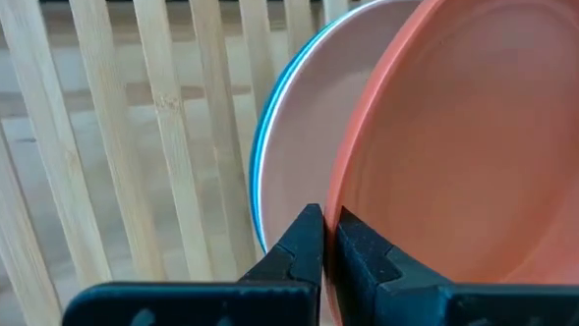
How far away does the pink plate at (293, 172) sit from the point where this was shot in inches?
Maybe 6.6 in.

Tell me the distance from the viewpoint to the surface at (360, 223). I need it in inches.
Estimated at 3.5 in.

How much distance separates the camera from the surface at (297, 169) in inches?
That's 6.7 in.

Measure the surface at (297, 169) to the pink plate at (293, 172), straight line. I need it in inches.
Just about 0.1 in.

